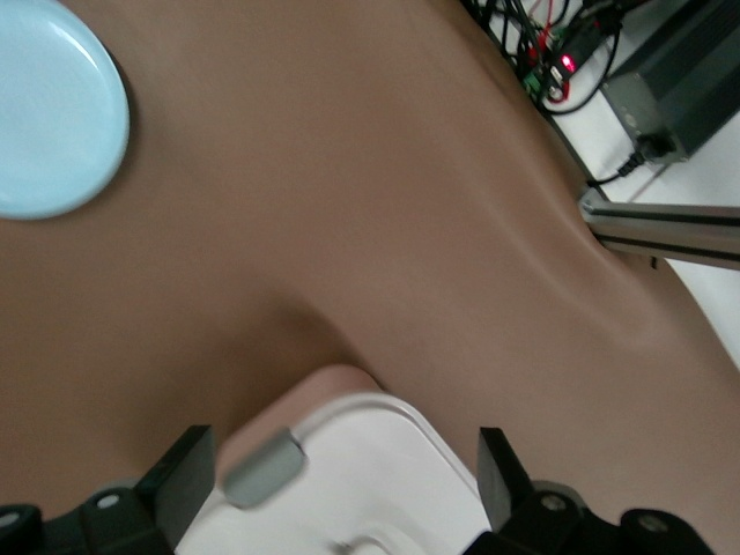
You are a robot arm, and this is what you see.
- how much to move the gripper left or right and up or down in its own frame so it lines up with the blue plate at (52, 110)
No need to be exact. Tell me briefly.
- Move 27 cm left and 19 cm up.
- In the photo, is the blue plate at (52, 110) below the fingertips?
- No.
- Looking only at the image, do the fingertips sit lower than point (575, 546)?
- No.
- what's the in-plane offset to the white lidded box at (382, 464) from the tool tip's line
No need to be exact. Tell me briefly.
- Correction is 2 cm right and 10 cm down.
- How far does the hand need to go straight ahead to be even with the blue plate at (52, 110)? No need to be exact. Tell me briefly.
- 24 cm ahead.
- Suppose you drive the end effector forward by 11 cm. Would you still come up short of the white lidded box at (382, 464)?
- yes
